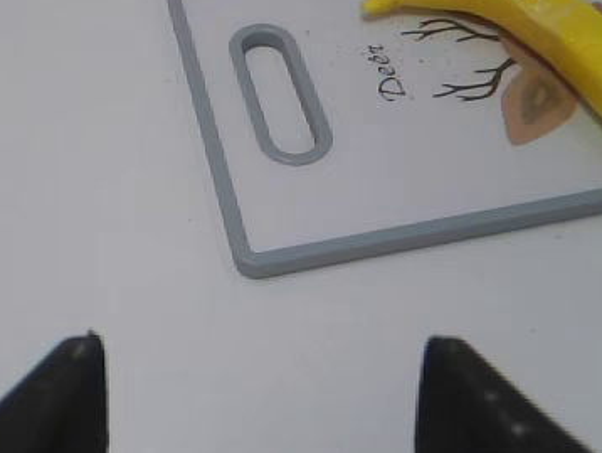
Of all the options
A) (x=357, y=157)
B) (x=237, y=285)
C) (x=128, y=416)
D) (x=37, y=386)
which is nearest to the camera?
(x=37, y=386)

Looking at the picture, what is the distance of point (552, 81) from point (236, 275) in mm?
216

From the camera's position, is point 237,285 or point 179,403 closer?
point 179,403

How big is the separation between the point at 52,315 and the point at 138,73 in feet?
0.533

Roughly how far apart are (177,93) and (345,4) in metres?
0.123

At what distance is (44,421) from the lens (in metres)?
0.091

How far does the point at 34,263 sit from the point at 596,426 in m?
0.262

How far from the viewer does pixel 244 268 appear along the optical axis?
39.4 cm

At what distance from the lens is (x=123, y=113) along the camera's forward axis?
1.488ft

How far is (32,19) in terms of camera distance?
49.6 centimetres

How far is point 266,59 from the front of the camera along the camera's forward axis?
1.576 feet

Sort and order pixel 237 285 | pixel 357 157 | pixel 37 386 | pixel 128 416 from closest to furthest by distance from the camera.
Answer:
1. pixel 37 386
2. pixel 128 416
3. pixel 237 285
4. pixel 357 157

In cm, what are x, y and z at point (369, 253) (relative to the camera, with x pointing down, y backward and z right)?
(1.3, -40.4, 3.3)

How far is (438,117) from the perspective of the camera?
0.454 m

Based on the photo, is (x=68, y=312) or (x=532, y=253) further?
(x=532, y=253)

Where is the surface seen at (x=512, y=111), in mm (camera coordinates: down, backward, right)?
(-63, -459, 115)

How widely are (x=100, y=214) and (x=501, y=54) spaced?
248 mm

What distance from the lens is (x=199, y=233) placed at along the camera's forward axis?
16.10 inches

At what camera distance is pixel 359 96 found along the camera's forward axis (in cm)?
46.1

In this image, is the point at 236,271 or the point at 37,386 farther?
the point at 236,271

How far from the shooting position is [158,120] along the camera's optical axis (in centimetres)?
45.1

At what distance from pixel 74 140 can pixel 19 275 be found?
0.087m

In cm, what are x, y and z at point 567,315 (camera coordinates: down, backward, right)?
(4.1, -39.4, 12.2)
